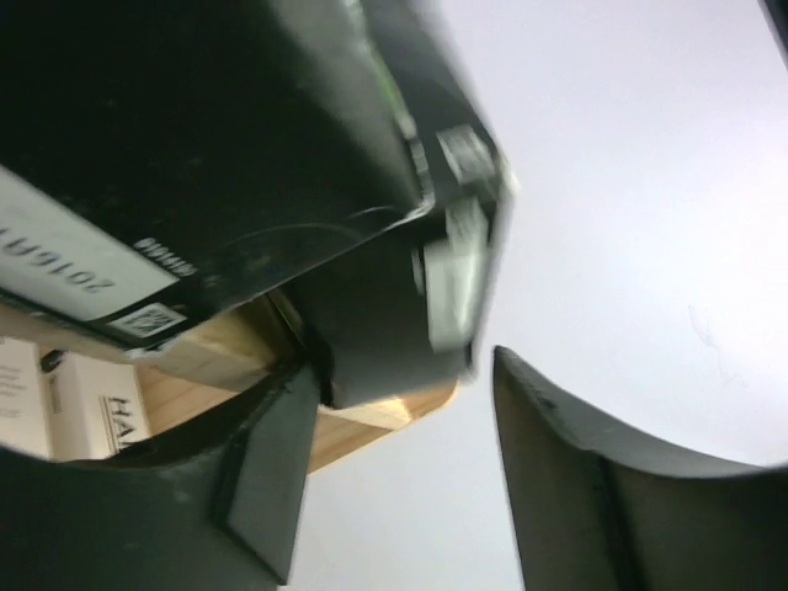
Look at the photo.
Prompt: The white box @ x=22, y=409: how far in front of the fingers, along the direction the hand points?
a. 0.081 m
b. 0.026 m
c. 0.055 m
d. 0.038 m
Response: d

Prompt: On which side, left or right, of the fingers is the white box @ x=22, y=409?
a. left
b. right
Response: a

